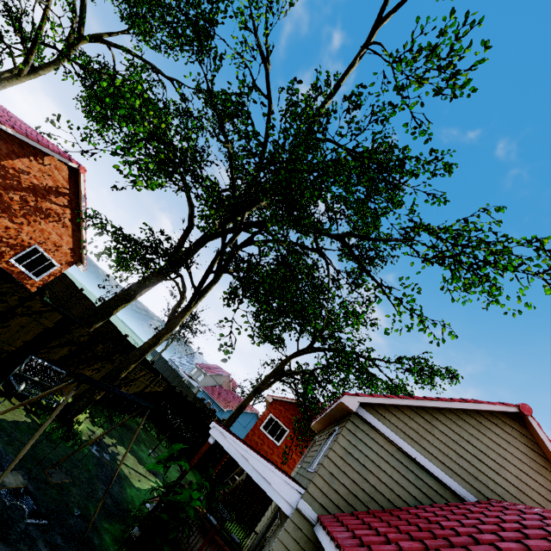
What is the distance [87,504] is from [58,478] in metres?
2.19

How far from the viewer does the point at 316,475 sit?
7.76 m

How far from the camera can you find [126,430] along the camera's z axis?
13164 mm

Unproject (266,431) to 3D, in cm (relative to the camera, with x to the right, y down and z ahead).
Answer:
(-74, 1274, 2245)

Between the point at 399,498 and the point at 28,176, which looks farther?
the point at 28,176

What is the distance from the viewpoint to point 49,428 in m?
7.91

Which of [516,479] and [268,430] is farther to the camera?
[268,430]

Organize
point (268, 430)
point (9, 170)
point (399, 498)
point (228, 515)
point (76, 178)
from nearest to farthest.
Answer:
point (399, 498), point (228, 515), point (9, 170), point (76, 178), point (268, 430)

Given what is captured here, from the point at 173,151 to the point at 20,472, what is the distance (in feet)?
36.5

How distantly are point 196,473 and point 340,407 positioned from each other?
4.76 m

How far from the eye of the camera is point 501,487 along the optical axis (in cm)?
764

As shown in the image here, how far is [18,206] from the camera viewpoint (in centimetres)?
1320

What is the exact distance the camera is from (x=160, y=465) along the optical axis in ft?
24.7

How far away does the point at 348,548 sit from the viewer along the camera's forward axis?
4.48 meters

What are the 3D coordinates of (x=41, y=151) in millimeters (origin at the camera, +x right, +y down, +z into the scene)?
(-10844, -5732, 12781)

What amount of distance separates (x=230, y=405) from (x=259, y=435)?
23.6m

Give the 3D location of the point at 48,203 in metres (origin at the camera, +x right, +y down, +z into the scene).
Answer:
(-11.64, -3.69, 14.14)

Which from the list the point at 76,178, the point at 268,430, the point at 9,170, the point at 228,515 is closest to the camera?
the point at 228,515

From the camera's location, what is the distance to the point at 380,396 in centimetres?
864

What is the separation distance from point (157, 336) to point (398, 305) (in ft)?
31.8

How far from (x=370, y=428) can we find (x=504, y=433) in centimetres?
406

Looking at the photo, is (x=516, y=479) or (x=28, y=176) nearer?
(x=516, y=479)

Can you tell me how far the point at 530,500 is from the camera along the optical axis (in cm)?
748
